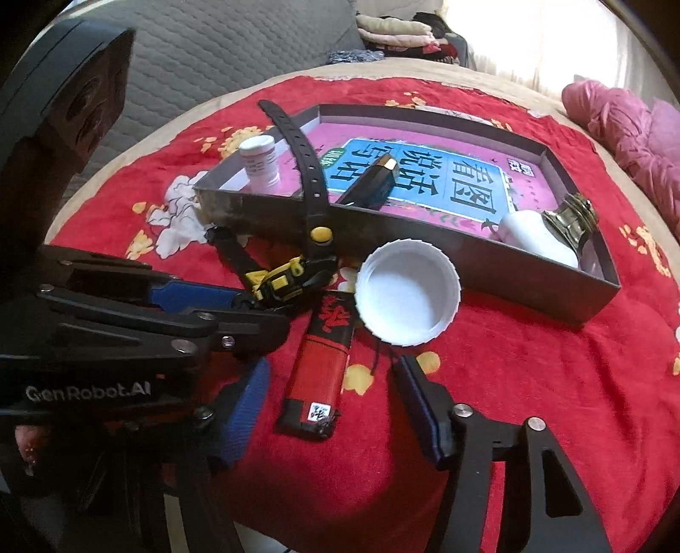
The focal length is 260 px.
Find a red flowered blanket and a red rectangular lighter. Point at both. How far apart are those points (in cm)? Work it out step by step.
Red flowered blanket: at (531, 383), depth ≈ 10.0 cm
Red rectangular lighter: at (321, 365), depth ≈ 10.8 cm
Difference across the image ≈ 10.7 cm
Depth difference = 10.8 - 10.0 = 0.8 cm
Distance = √(difference across the image² + depth difference²) = √(10.7² + 0.8²) = 10.7 cm
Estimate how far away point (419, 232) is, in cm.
12.2
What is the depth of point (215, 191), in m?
0.159
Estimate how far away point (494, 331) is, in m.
0.122
